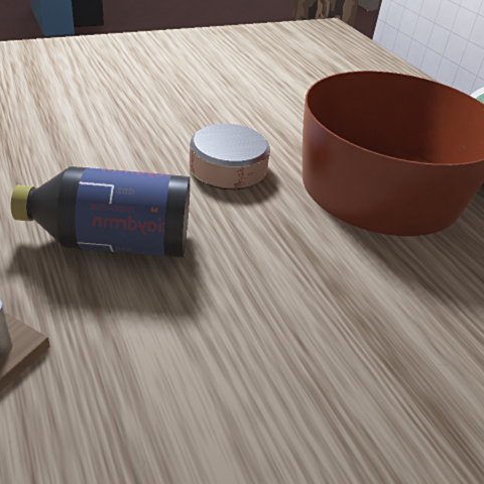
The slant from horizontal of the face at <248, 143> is 0 degrees.
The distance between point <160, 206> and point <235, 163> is 14 cm.
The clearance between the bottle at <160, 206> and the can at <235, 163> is 6 cm.
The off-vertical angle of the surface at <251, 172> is 0 degrees.
